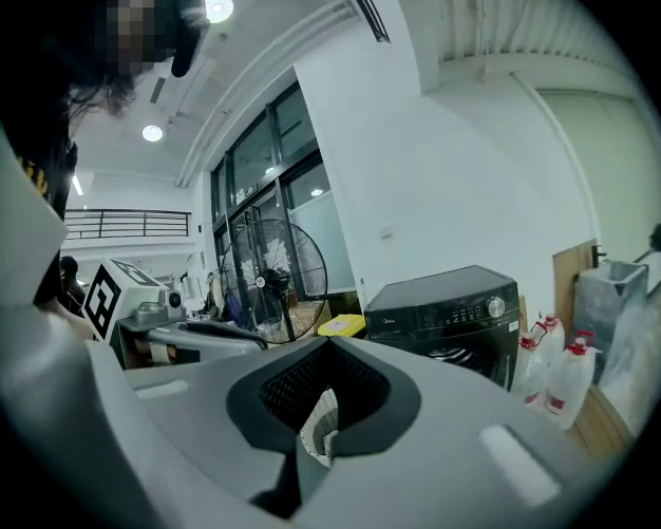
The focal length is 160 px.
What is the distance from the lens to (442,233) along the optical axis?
104.7 cm

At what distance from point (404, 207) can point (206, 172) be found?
5079 mm

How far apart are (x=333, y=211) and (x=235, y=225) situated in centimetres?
224.7

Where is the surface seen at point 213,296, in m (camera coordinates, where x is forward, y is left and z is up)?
(2.871, 2.425, -0.670)

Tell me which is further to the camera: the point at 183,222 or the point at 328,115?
the point at 183,222

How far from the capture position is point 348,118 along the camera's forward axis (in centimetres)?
126.3

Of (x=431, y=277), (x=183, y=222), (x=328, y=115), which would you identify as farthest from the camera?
(x=183, y=222)

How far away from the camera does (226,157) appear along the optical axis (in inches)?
120.36

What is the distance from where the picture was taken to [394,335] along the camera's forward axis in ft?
1.887

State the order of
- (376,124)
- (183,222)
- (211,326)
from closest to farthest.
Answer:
1. (211,326)
2. (376,124)
3. (183,222)

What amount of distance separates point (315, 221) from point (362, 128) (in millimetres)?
1181

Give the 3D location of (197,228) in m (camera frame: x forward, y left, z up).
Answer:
(3.408, 3.453, 0.925)

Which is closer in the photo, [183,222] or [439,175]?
[439,175]

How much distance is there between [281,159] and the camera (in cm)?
229.9

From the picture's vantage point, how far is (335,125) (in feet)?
4.428

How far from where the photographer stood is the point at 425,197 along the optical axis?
107.6 cm

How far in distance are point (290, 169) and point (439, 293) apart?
7.519ft

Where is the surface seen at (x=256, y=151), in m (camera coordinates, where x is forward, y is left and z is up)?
(2.623, 1.487, 2.259)

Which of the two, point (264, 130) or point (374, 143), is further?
point (264, 130)

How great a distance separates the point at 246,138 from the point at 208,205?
1929 mm

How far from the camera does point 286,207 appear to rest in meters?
2.199

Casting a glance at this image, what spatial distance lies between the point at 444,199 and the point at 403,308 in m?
0.987

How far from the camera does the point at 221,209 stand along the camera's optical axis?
3.347 meters
